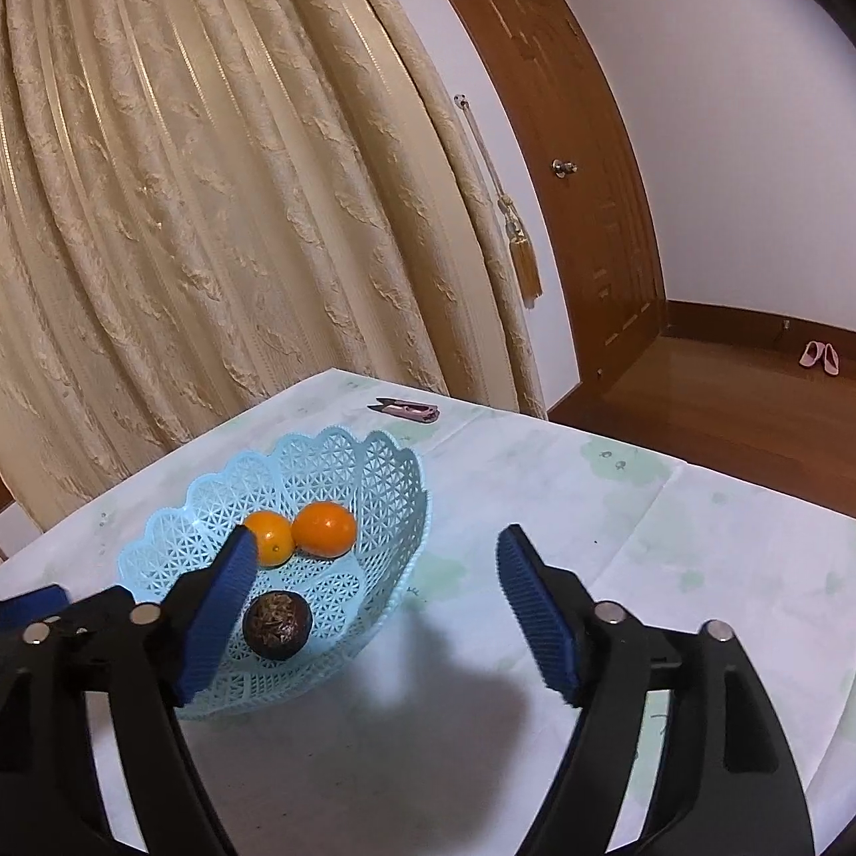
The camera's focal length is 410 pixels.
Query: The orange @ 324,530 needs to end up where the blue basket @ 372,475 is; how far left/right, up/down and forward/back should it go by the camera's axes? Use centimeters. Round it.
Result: Right by 3 cm, then up by 3 cm, then forward by 3 cm
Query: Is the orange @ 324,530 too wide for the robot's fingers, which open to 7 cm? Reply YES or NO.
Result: NO
